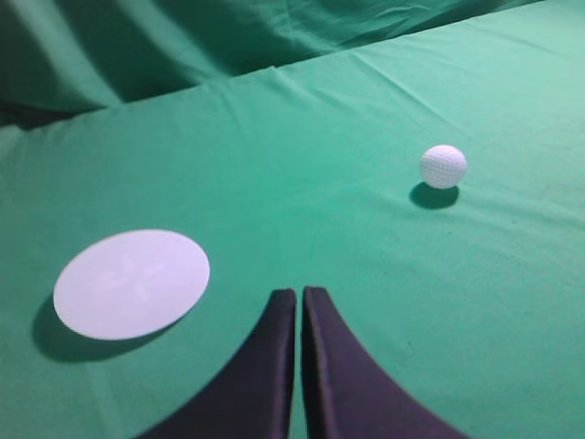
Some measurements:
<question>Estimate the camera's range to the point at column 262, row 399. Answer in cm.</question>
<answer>7.0</answer>
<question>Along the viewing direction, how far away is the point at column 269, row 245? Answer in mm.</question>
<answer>395</answer>
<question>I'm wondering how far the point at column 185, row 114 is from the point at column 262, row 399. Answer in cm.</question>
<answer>60.7</answer>
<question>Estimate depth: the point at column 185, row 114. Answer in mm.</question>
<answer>637</answer>
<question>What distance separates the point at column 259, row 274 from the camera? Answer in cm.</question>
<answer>36.7</answer>
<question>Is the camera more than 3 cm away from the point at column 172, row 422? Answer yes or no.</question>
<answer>Yes.</answer>
